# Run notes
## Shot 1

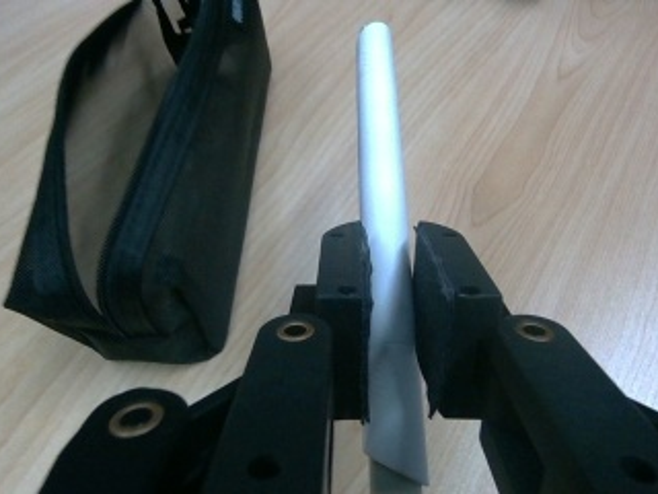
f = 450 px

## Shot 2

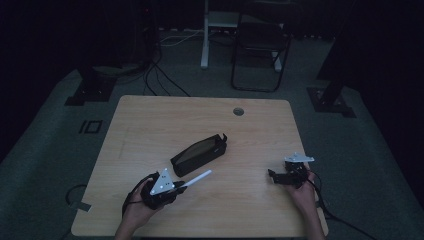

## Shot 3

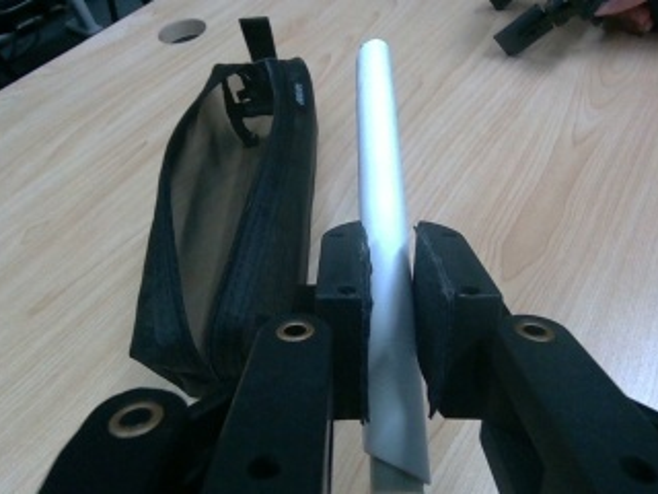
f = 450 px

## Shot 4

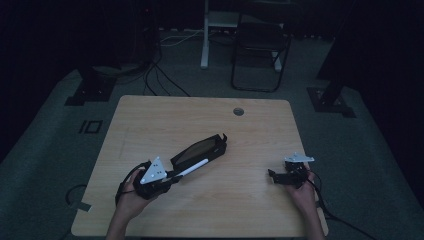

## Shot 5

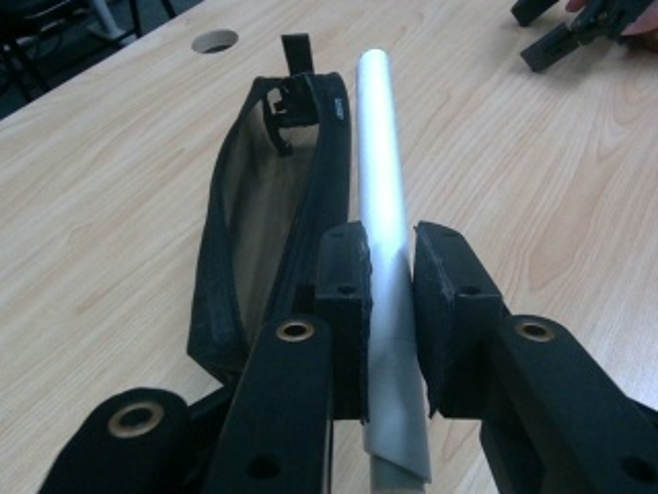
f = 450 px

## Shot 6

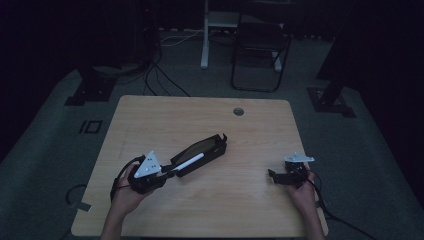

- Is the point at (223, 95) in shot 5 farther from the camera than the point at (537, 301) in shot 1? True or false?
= True
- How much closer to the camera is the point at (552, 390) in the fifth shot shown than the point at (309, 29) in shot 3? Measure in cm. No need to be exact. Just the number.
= 38
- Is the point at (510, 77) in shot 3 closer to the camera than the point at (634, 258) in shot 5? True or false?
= False
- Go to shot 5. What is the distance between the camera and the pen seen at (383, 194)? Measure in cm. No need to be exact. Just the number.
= 13
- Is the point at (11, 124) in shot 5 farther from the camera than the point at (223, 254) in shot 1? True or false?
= True
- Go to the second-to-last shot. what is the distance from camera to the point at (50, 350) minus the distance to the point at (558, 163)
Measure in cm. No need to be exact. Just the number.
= -4
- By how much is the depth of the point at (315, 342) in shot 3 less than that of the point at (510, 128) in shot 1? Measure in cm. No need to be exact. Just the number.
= 18
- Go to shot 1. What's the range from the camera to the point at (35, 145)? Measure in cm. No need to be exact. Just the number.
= 28
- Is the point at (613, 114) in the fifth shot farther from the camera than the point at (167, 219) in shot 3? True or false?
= True
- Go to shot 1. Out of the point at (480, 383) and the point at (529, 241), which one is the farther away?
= point at (529, 241)
